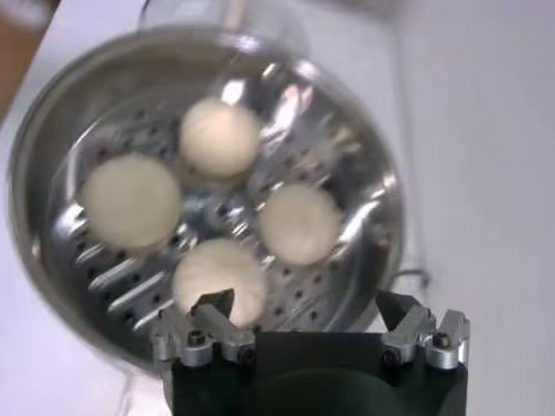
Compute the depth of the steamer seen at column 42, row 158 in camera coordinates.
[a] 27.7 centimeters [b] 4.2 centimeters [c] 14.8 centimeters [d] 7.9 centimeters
a
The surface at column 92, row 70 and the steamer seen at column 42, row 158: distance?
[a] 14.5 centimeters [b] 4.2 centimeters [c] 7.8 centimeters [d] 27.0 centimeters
c
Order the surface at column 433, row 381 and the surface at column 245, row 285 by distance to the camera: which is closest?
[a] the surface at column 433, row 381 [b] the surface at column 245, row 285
a
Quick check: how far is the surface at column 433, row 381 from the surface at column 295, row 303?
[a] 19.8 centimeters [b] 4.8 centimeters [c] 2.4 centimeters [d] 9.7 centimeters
a
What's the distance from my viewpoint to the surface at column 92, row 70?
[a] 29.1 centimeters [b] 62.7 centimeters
a
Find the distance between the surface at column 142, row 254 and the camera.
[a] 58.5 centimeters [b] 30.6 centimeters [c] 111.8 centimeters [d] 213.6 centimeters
b
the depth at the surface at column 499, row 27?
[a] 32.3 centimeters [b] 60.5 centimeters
b
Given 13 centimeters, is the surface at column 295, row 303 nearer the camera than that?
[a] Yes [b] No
b
